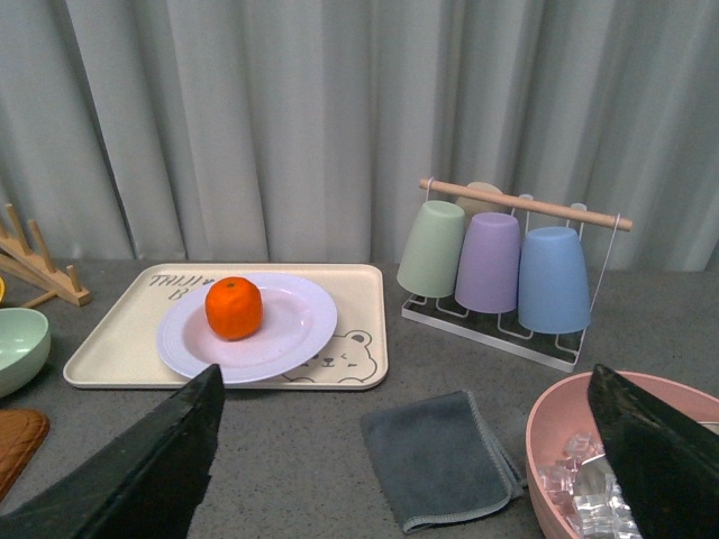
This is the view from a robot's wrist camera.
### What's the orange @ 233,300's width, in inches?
About 2.7 in

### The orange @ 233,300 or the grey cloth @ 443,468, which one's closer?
The grey cloth

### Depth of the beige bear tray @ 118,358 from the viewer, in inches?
About 22.0 in

